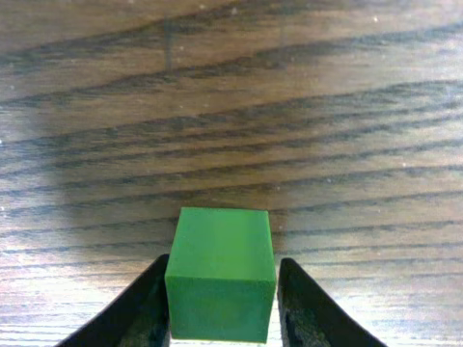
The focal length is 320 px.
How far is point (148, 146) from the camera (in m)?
0.085
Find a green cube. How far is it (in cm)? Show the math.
Pixel: (220, 271)
Edge pixels: (166, 272), (275, 276)
Apparent span = √((275 - 166)² + (276 - 272)²) = 109 px
Physical span ≈ 2.5 cm
Depth = focal length · physical span / apparent span = 320 · 2.5 / 109 = 7.3 cm
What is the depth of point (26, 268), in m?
0.112
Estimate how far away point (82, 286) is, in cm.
11.6
